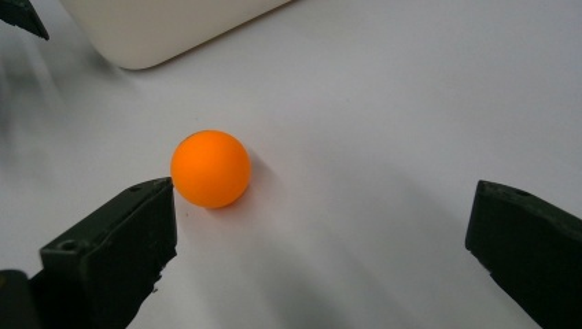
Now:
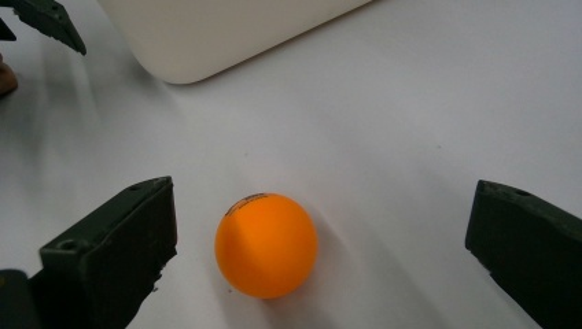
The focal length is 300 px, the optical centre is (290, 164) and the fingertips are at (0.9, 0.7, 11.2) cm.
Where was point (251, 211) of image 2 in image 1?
[197, 142]
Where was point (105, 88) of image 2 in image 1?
[65, 76]
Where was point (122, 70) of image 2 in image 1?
[80, 61]
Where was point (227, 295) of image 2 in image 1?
[186, 219]
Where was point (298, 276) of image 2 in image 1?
[236, 189]
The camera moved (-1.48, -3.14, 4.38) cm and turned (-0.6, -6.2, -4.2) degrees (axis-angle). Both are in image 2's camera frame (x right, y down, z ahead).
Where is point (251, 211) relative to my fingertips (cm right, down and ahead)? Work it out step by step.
In image 1: (197, 142)
Lens distortion: small
Corrected for the turn = (197, 142) rotated by (0.6, 6.2, 4.2) degrees = (233, 134)
Parallax in y = 134 − 211 = -77 px
Pixels from centre = 134 − 164 = -30 px
Depth = (focal length × move down − pixels from centre × move ahead) / parallax = (300 × (-3.14) − (-30) × 4.38) / (-77) = (-942 − (-131.4)) / (-77) = -810.6 / (-77) = 10.5 cm
Right of the camera = (x − centre x) × depth / focal length = (251 − 290) × 10.5 / 300 = -1.4 cm
Down from the camera = (y − centre y) × depth / focal length = (211 − 164) × 10.5 / 300 = 1.6 cm
Offset = (right, down, depth) − fingertips = (-1.4, 1.6, 10.5) − (0.9, 0.7, 11.2) = (-2.3, 0.9, -0.7) cm
Would the fingertips close on that exact spot? maybe
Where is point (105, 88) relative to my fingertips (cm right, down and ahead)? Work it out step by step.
In image 1: (65, 76)
Lens distortion: small
Corrected for the turn = (65, 76) rotated by (0.6, 6.2, 4.2) degrees = (118, 65)
Parallax in y = 65 − 88 = -23 px
Pixels from centre = 65 − 164 = -99 px
Depth = (focal length × move down − pixels from centre × move ahead) / parallax = (300 × (-3.14) − (-99) × 4.38) / (-23) = (-942 − (-433.62)) / (-23) = -508.38 / (-23) = 22.1 cm
Right of the camera ≈ -13.8 cm
Down from the camera ≈ -5.7 cm
Offset = (right, down, depth) − fingertips = (-13.8, -5.7, 22.1) − (0.9, 0.7, 11.2) = (-14.7, -6.4, 10.9) cm
Would the fingertips close on that exact spot? no
